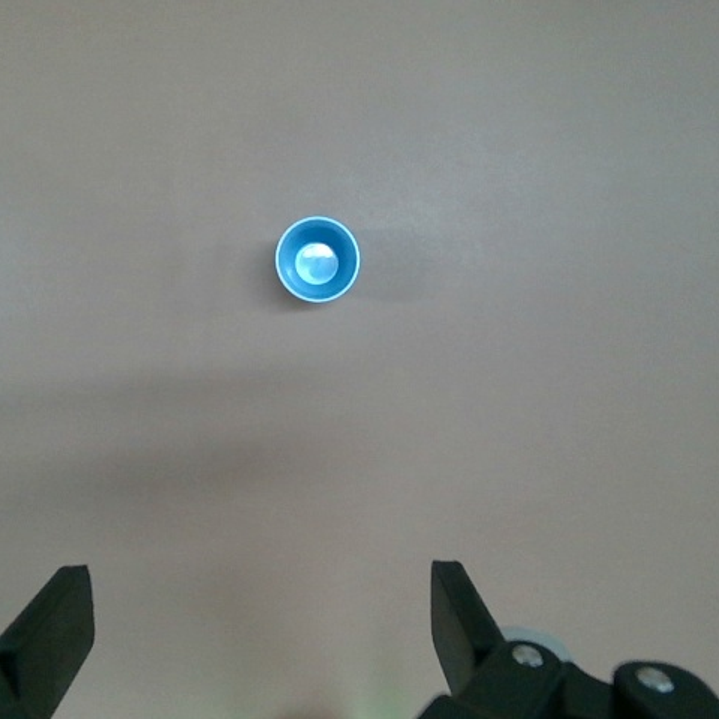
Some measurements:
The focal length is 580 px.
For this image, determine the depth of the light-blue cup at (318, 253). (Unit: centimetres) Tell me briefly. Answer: From the viewpoint of this photo, the light-blue cup at (318, 253) is 61.0 centimetres away.
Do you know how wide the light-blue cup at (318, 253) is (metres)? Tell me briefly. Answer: The span of the light-blue cup at (318, 253) from edge to edge is 0.082 metres.
